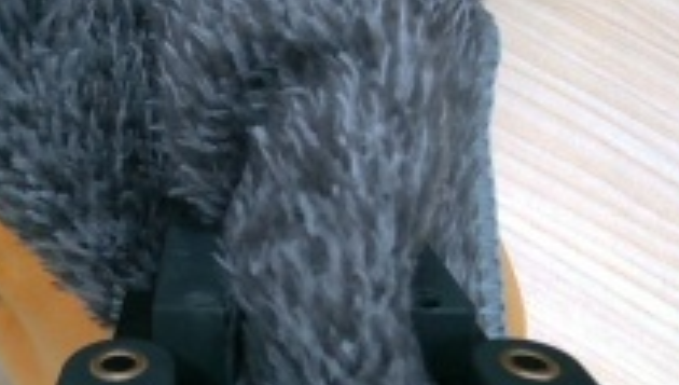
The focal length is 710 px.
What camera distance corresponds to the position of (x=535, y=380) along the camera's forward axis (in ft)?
0.240

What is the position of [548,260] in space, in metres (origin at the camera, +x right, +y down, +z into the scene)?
(0.072, 0.024, 0.264)

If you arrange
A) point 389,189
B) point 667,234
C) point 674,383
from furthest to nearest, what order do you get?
point 667,234 > point 674,383 > point 389,189

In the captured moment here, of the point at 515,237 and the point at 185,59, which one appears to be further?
the point at 515,237

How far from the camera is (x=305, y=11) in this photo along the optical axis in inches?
3.22

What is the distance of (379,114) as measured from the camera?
3.15 inches

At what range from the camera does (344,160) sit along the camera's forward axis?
3.06 inches

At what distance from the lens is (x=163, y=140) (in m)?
0.086

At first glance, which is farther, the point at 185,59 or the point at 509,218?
the point at 509,218

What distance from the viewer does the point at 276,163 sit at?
7.8 cm

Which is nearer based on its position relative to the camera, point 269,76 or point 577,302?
point 269,76

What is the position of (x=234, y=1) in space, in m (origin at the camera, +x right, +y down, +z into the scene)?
(-0.012, -0.022, 0.082)

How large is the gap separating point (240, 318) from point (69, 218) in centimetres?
2.6

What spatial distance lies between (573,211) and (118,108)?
0.728ft

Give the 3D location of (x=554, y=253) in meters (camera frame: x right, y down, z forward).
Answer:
(0.075, 0.022, 0.266)

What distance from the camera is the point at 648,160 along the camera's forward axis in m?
0.297

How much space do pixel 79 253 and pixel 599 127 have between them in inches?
9.96

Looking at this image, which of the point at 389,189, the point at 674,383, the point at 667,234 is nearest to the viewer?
the point at 389,189

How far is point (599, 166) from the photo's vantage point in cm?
28.9

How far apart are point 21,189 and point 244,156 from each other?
0.091ft

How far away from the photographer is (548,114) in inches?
11.58

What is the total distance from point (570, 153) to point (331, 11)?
0.736 feet

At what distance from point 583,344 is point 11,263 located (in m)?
0.194
